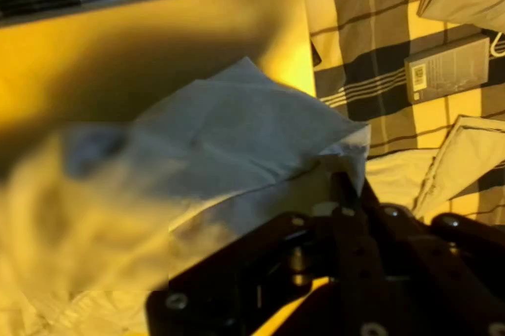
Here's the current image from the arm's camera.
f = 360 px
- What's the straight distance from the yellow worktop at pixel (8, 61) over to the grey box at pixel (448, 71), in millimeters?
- 775 millimeters
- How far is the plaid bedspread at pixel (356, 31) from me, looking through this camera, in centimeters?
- 72.5 centimeters
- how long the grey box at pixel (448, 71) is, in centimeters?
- 18.1 centimeters
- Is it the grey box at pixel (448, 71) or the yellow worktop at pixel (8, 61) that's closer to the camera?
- the yellow worktop
